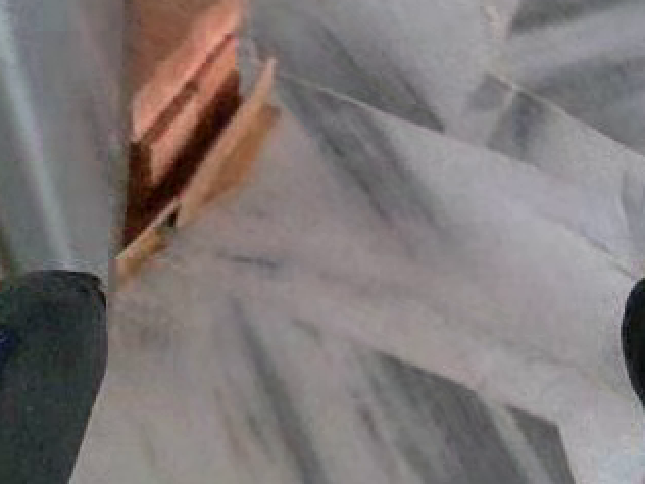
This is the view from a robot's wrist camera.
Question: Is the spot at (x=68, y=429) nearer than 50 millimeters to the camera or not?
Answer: no

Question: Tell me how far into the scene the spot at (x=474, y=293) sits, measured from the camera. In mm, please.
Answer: 931 millimeters

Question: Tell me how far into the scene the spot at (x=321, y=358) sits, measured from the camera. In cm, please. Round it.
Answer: 87 centimeters

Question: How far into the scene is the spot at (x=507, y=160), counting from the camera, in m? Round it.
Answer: 1.04 meters

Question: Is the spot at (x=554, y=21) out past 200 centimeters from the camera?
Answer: no

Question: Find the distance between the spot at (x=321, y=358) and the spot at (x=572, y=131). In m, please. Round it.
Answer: 0.47 meters

